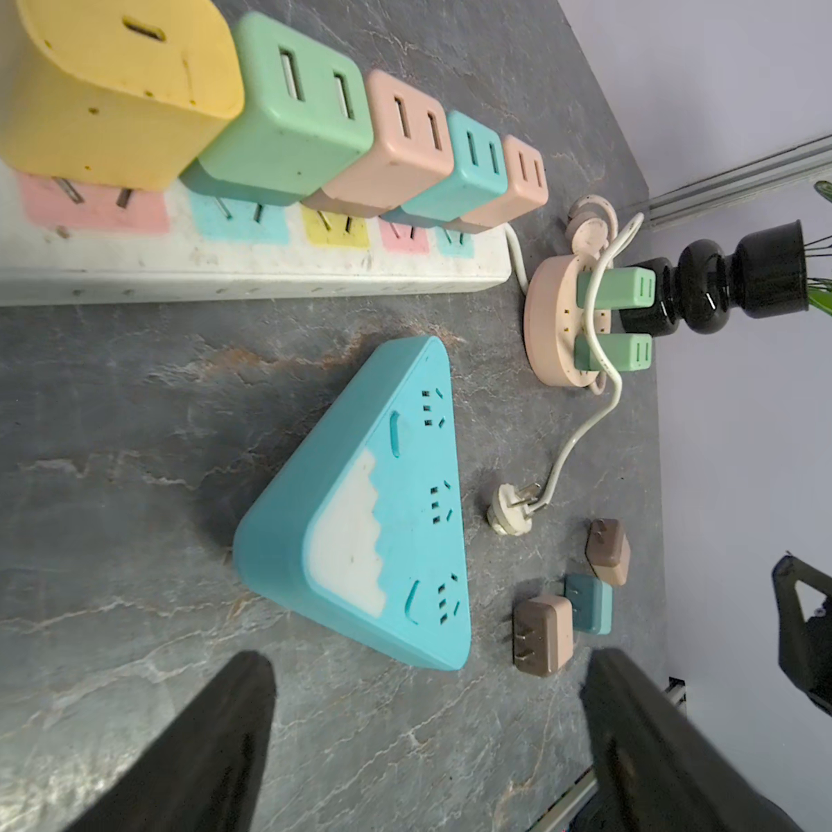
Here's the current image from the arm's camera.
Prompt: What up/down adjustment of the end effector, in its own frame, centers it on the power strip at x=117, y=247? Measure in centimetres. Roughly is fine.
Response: up: 7

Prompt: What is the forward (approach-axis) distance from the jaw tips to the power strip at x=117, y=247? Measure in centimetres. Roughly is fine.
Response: 7

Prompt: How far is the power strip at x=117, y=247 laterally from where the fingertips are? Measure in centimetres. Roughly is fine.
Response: left: 8

